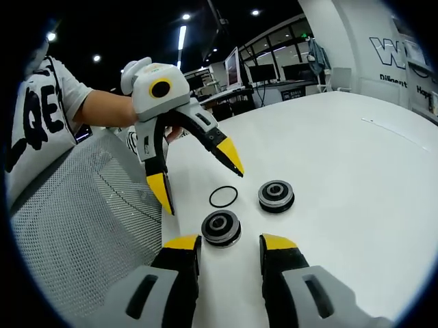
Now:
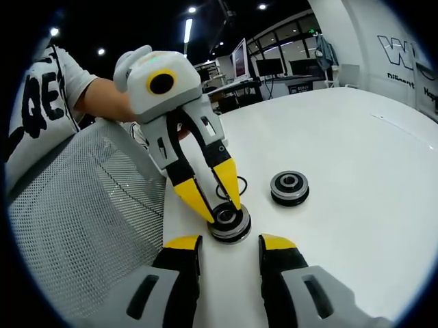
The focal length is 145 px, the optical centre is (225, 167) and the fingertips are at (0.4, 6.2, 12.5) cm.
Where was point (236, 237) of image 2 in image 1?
[228, 242]
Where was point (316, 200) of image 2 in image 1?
[305, 204]
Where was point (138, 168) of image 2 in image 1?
[136, 179]
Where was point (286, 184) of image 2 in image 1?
[272, 193]
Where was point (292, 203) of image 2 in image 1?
[279, 210]
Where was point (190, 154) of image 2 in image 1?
[185, 164]
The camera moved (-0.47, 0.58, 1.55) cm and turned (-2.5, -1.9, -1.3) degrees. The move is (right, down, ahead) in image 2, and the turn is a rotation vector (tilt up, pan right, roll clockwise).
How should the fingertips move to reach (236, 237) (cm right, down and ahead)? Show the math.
Match in image 1: (228, 242)
Lens distortion: small
Without the rotation = (228, 242) rotated by (2.5, 1.9, 1.3) degrees = (231, 234)
Disparity in x = 231 - 236 = -5 px, too small to triangulate
Estimated depth ≈ 12.0 cm
Right of the camera ≈ 1.0 cm
Down from the camera ≈ 6.4 cm
Offset = (right, down, depth) - fingertips = (1.0, 6.4, 12.0) - (0.4, 6.2, 12.5) = (0.6, 0.2, -0.5) cm
Would closing now pinch that exact spot? yes
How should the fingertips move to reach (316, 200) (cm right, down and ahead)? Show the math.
Match in image 1: (305, 204)
Lens distortion: too large to triangulate
Estimated depth ≈ 13.2 cm
Right of the camera ≈ 9.8 cm
Down from the camera ≈ 3.6 cm
Offset = (right, down, depth) - fingertips = (9.8, 3.6, 13.2) - (0.4, 6.2, 12.5) = (9.4, -2.6, 0.7) cm
Would closing now pinch that exact spot? no
